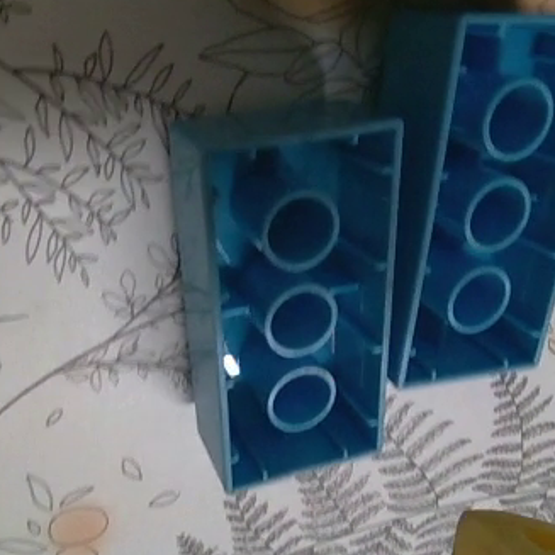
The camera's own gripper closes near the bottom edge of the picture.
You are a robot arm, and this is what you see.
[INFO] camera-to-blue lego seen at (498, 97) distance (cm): 10.2
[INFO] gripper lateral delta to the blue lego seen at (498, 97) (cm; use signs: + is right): 4.4
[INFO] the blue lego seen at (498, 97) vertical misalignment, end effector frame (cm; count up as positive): 5.6
